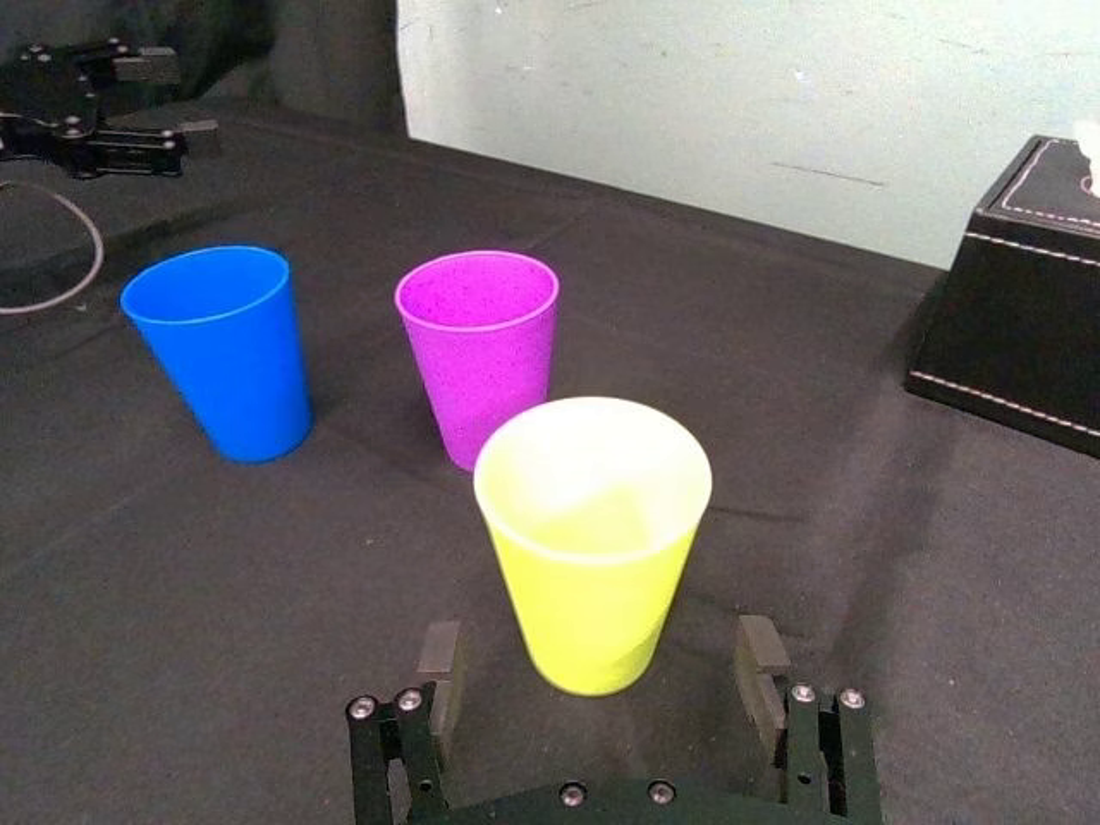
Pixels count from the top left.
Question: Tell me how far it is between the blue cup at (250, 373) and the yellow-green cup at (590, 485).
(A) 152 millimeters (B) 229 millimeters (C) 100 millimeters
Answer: A

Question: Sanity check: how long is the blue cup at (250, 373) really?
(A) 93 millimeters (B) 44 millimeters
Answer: A

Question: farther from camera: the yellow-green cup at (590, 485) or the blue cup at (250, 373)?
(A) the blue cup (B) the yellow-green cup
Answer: A

